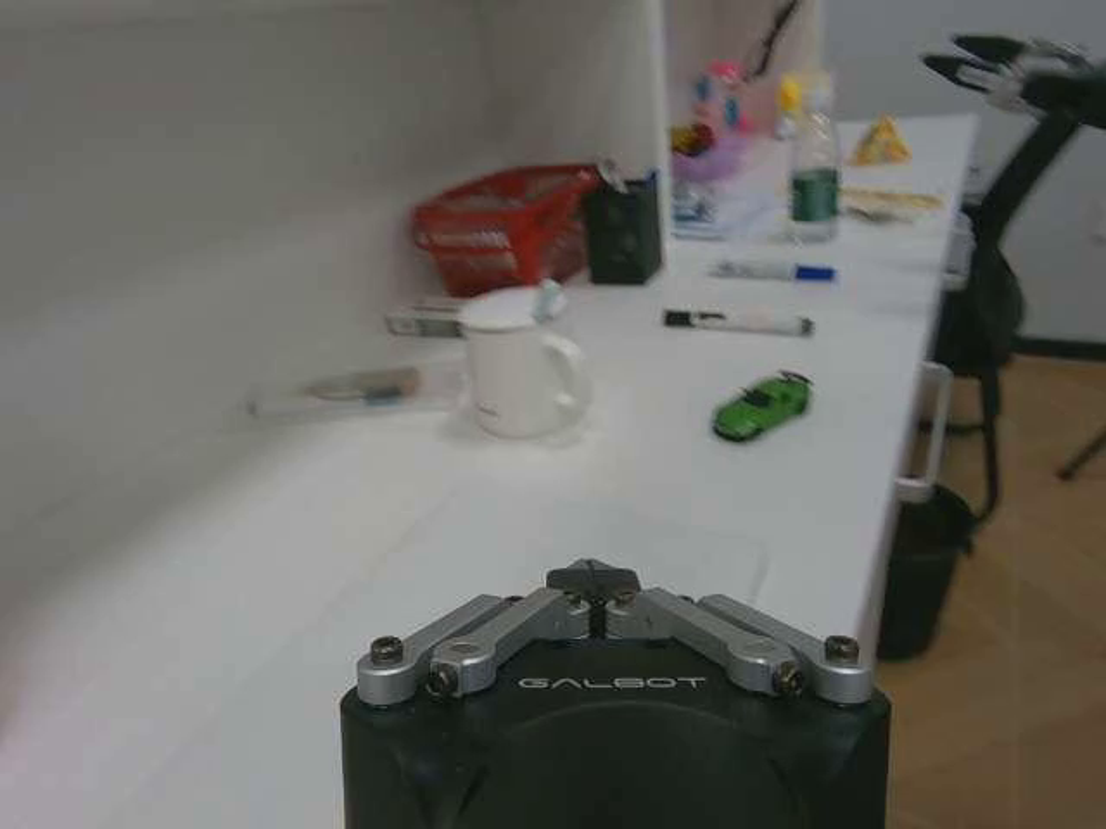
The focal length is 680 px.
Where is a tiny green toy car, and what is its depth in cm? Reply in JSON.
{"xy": [778, 398], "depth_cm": 49.5}
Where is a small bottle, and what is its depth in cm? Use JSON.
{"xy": [816, 151], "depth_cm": 80.6}
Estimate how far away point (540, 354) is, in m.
0.500
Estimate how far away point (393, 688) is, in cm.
13.6
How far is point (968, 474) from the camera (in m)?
1.623
